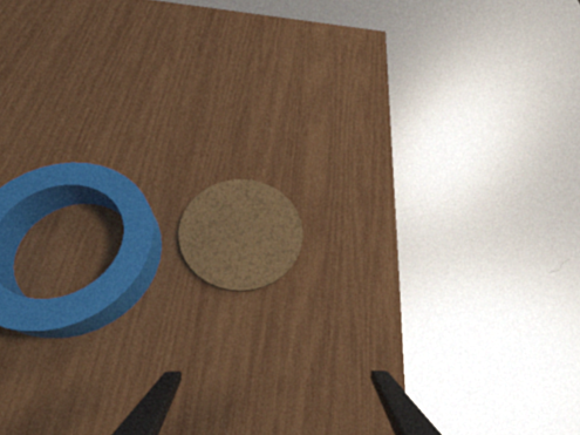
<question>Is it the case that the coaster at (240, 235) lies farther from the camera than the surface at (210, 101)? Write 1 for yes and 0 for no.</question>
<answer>0</answer>
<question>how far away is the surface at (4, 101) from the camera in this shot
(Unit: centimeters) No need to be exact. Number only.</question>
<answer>28</answer>
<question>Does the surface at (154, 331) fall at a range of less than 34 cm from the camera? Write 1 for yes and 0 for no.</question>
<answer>1</answer>
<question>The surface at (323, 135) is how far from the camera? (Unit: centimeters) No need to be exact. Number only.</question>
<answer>30</answer>
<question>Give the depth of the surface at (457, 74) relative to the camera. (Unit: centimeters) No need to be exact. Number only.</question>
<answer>36</answer>
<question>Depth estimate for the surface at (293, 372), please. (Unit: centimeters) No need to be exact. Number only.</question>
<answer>20</answer>
